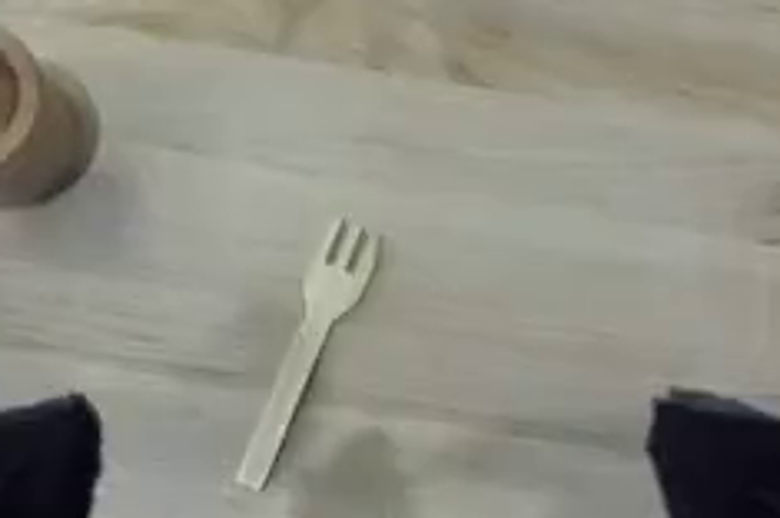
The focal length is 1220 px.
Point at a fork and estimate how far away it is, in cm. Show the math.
Position in the image: (346, 254)
Edge pixels: (236, 479), (361, 229)
Apparent size = √((361 − 236)² + (479 − 229)²) = 280 px
True size ≈ 11.0 cm
Distance from the camera = focal length × true size / apparent size = 1220 × 11.0 / 280 = 47.9 cm
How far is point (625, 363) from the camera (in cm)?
47.9
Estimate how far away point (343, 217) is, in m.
0.49
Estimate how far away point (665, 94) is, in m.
0.49
